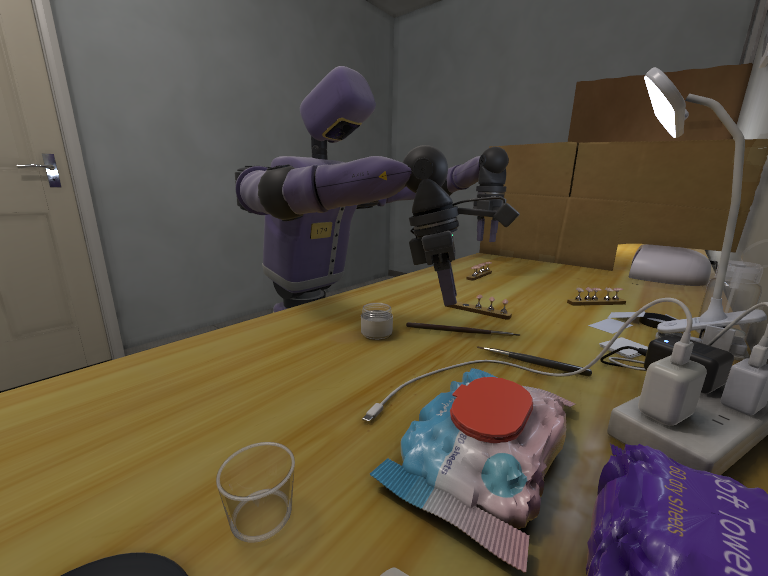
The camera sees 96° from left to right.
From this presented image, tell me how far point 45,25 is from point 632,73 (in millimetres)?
3195

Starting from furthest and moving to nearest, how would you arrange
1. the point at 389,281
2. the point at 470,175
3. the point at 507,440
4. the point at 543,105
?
the point at 543,105 → the point at 470,175 → the point at 389,281 → the point at 507,440

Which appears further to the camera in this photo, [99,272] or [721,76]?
[99,272]

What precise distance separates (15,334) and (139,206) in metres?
0.844

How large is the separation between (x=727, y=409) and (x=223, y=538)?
411 mm

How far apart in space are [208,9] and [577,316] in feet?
8.696

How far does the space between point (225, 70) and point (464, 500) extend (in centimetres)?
271.4

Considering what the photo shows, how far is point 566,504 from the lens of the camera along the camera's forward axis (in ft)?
0.782

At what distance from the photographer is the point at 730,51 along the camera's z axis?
6.419 ft

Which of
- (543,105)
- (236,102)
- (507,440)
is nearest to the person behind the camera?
(507,440)

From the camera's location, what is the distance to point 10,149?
149.6 centimetres

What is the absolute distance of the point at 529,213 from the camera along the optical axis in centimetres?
106.3

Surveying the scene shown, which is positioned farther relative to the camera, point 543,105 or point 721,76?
point 543,105

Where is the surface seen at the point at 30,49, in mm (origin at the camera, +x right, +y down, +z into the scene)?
(-1527, -1030, 1484)

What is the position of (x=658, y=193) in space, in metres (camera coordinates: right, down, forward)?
(0.673, -0.232, 0.843)

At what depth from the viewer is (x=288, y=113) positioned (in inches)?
101.97

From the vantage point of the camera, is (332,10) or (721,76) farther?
(332,10)

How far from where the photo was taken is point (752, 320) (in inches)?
17.08

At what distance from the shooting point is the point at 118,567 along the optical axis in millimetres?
187

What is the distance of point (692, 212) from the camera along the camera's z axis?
0.805 m

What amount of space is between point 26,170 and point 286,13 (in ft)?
6.256

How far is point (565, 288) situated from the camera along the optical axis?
2.535ft

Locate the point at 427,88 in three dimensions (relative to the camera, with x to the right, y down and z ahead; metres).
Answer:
(0.401, -1.841, 3.170)
